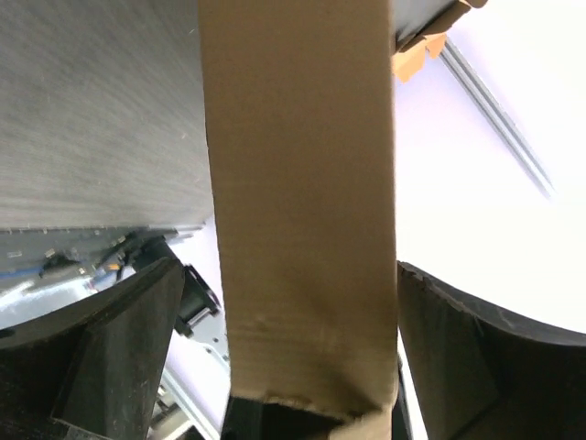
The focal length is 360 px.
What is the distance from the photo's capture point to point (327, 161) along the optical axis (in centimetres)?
11.3

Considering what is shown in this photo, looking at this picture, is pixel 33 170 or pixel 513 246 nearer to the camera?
pixel 33 170

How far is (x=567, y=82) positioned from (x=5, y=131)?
0.863 m

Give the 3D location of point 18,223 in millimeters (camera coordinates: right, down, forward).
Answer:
(-187, 1, 242)

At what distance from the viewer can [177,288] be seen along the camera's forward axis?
142mm

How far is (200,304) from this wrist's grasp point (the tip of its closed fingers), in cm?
41.0

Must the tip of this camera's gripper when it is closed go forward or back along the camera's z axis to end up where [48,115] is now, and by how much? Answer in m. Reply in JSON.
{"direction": "forward", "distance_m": 0.022}

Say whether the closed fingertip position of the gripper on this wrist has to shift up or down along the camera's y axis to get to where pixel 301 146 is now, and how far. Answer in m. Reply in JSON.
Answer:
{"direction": "up", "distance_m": 0.042}

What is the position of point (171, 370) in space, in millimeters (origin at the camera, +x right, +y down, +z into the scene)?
(-322, 391, 941)

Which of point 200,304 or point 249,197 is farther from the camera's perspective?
point 200,304

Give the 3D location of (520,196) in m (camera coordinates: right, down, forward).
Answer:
(0.571, -0.064, 0.897)

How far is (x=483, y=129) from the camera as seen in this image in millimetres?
892

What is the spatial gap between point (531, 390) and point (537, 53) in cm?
84.0

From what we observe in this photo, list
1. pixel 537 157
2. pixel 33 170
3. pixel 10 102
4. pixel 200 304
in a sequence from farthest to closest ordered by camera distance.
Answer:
pixel 537 157, pixel 200 304, pixel 33 170, pixel 10 102

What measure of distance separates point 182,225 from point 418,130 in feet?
1.988

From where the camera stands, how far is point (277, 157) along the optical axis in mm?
115

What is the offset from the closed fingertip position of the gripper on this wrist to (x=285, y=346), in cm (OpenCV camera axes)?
(0.0, 2.7, -1.8)

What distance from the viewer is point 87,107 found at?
186 mm

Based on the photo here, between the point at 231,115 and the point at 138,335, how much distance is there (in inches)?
2.86

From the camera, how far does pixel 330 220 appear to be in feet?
0.389

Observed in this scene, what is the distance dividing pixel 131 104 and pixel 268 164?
0.139 meters

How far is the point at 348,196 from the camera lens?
0.379 feet

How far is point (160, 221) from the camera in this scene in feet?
1.742

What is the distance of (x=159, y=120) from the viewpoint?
0.828 ft

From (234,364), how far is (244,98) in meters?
0.096

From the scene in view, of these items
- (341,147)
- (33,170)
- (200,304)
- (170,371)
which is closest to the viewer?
(341,147)
